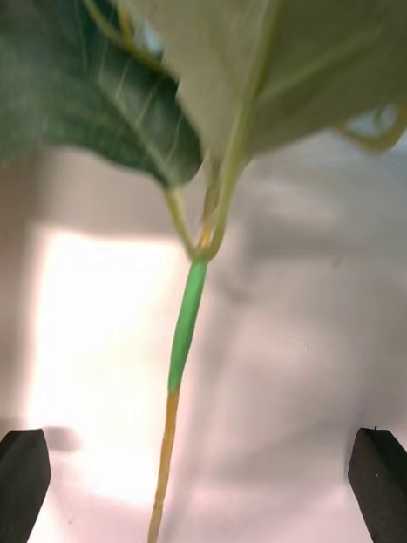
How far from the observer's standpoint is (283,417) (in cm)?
10.5

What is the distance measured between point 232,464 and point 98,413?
0.148ft

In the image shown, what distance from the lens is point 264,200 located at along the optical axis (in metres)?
0.100

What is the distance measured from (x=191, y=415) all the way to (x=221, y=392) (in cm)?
1.2

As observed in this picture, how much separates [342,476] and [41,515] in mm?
98

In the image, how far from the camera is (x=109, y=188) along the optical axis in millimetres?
101

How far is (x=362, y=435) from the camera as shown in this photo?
10.1 centimetres

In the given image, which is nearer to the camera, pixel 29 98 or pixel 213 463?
pixel 29 98

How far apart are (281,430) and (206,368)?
0.030m

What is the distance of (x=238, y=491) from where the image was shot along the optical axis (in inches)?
4.23

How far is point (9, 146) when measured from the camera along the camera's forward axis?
7.0cm

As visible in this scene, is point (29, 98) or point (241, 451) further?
point (241, 451)

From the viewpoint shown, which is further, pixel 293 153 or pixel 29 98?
pixel 293 153

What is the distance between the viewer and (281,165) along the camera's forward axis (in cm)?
9.9

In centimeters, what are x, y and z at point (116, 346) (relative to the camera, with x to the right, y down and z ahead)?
(-2.7, 2.3, 10.5)

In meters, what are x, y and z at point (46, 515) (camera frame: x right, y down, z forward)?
(-0.051, 0.079, 0.110)

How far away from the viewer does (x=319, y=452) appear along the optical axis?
0.348ft
